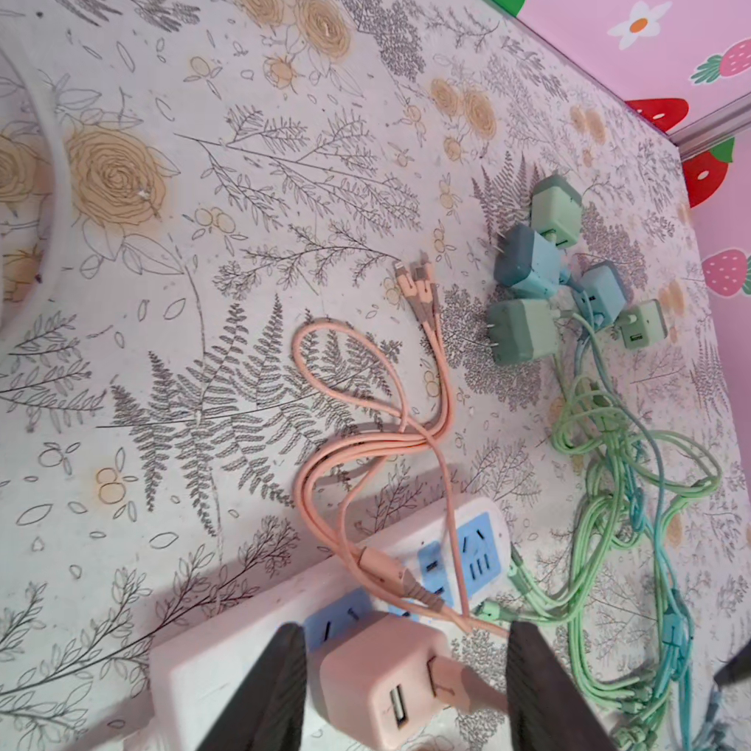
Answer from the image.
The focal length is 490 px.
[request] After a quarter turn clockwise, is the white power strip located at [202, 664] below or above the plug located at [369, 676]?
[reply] above
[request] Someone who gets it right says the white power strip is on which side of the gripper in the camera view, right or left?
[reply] left
